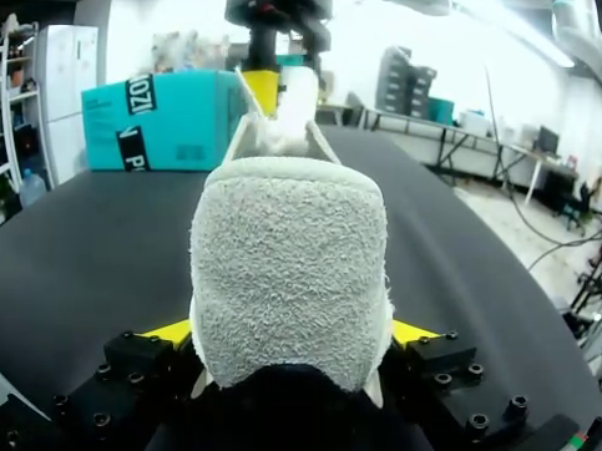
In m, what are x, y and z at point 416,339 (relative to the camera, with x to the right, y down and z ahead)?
(0.038, 0.038, 0.075)

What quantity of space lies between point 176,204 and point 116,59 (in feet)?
11.49

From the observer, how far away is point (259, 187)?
0.06m

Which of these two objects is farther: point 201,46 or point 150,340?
point 201,46

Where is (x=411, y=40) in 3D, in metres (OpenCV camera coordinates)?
(1.334, -2.170, 2.340)

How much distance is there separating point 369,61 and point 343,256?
3.22 metres

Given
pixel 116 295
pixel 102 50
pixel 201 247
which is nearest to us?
pixel 201 247

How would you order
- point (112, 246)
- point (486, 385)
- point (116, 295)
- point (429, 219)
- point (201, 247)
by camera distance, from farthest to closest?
1. point (429, 219)
2. point (112, 246)
3. point (116, 295)
4. point (486, 385)
5. point (201, 247)

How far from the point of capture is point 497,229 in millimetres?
1977

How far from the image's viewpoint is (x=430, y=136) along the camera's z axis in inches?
117.96

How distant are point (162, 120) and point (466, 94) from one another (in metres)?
3.53

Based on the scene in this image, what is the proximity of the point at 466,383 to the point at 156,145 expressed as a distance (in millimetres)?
443

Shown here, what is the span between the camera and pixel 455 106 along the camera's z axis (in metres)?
2.60

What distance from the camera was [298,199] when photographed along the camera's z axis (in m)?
0.06

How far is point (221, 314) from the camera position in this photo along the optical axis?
61 mm

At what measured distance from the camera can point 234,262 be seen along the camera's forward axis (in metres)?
0.06

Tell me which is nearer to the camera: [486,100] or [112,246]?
[112,246]

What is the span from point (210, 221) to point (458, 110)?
3.51 metres

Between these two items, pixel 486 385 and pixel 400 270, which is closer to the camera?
pixel 486 385

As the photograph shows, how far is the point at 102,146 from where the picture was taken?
0.35 metres

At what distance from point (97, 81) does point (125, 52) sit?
1.897ft

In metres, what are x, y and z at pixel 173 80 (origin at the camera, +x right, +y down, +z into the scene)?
(-0.182, -0.209, 0.306)

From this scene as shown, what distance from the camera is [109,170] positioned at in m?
0.38
